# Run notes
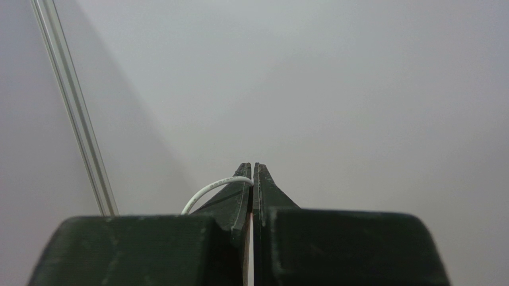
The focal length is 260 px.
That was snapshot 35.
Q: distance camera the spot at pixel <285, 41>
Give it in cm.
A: Looks like 26.4 centimeters.
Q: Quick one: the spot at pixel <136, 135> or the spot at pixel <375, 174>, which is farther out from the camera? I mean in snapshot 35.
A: Probably the spot at pixel <136, 135>.
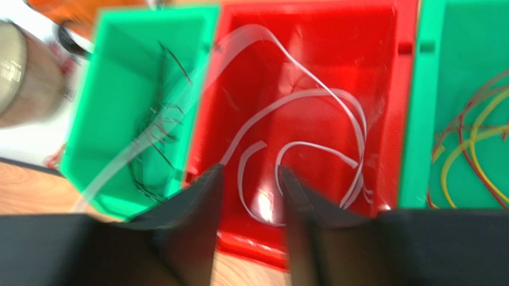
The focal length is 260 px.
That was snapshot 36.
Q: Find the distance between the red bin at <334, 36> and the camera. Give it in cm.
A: Looks like 17.7 centimeters.
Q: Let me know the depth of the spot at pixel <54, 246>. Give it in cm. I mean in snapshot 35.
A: I'd say 3.2 centimeters.
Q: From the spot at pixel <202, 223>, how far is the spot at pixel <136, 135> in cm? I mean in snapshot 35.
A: Roughly 49.6 centimeters.
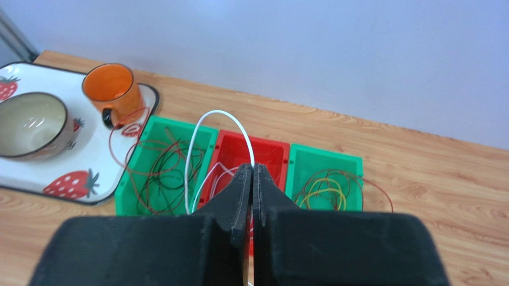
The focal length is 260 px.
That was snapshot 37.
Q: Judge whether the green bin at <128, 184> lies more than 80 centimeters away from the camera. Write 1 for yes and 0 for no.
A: 0
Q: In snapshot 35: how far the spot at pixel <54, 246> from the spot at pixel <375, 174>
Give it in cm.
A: Roughly 26.0 centimeters in a straight line.
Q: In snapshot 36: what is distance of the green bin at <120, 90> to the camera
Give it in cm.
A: Approximately 22.4 centimeters.
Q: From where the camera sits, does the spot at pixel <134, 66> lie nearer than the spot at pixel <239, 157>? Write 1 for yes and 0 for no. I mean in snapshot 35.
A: 0
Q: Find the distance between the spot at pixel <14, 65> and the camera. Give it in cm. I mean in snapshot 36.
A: I'd estimate 32.8 centimeters.
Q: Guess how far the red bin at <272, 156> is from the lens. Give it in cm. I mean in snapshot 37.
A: Roughly 45.8 centimeters.
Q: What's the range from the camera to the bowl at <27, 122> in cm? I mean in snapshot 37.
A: Maybe 45.9 centimeters.
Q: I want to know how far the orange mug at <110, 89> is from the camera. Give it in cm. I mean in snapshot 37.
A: It's about 50.5 centimeters away.
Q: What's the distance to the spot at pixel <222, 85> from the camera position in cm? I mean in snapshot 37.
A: It's about 56.6 centimeters away.
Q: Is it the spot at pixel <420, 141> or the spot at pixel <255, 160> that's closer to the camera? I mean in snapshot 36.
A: The closer one is the spot at pixel <420, 141>.
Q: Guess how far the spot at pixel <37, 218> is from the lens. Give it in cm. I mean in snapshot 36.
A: It's 3.5 centimeters away.
